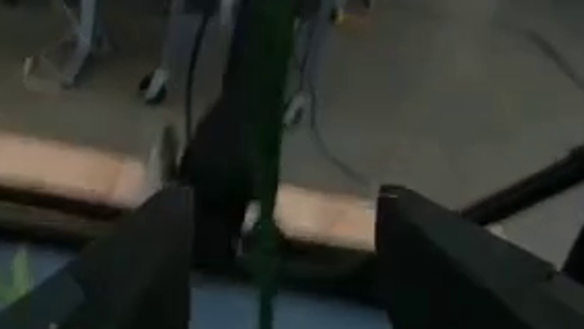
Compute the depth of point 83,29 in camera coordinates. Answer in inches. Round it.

116 in

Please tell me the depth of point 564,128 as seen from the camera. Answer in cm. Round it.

349 cm

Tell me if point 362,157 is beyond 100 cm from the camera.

yes

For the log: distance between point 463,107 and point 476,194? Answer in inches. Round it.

33 in

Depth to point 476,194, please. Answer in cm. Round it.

271 cm

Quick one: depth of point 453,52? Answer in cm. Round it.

414 cm

